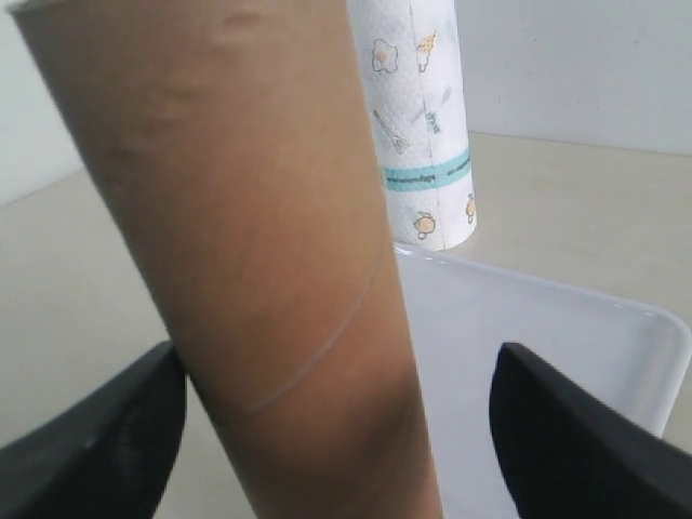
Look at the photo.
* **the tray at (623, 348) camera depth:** 33.4 centimetres.
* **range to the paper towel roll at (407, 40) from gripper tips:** 32.7 centimetres.
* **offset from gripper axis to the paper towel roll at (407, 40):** Right: 5.0 centimetres / up: 7.0 centimetres.
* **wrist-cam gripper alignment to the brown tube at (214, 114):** Left: 1.8 centimetres / up: 6.2 centimetres.
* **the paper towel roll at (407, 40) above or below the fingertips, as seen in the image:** Above.
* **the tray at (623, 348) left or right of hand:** Right.
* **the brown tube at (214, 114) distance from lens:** 7.5 centimetres.
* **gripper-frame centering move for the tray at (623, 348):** Right: 17.6 centimetres / down: 10.9 centimetres.
